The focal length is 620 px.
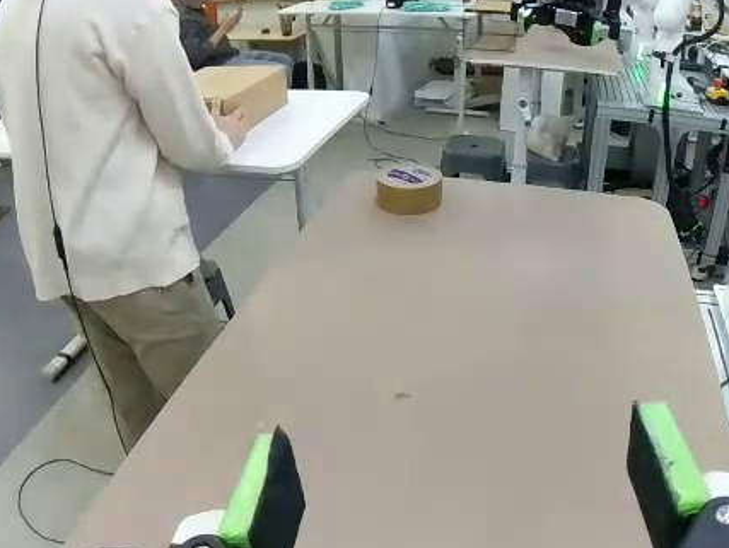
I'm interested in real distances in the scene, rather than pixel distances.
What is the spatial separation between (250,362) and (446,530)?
0.31 m

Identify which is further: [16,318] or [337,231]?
[16,318]

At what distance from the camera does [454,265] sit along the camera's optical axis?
2.851 feet

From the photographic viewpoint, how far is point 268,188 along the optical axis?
3351 millimetres

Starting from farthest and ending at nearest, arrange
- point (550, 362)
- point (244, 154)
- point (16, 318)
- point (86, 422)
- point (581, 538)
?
point (16, 318), point (86, 422), point (244, 154), point (550, 362), point (581, 538)

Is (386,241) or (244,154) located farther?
(244,154)

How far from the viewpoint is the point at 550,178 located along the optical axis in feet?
8.49

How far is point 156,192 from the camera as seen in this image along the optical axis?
100.6 centimetres

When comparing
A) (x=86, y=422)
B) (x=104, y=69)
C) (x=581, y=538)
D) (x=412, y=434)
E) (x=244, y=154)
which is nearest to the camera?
(x=581, y=538)

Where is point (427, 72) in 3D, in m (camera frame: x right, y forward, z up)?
(0.479, 4.593, 1.555)

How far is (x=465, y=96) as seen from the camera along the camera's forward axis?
4.09 meters

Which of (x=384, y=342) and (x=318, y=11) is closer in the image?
(x=384, y=342)

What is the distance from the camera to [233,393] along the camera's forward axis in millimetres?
656

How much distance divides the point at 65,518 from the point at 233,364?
3.904 ft

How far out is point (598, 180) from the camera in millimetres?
2262

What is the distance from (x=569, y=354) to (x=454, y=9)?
9.700 feet

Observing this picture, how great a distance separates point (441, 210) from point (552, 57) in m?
1.49

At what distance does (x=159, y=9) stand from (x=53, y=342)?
5.569 ft

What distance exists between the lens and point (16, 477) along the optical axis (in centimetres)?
159.6

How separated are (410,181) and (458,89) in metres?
3.27

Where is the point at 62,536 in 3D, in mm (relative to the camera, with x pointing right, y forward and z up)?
(-817, 1428, -709)

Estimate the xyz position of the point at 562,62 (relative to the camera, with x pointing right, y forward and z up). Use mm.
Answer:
(722, 2098, 775)

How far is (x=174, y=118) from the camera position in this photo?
94.5 cm
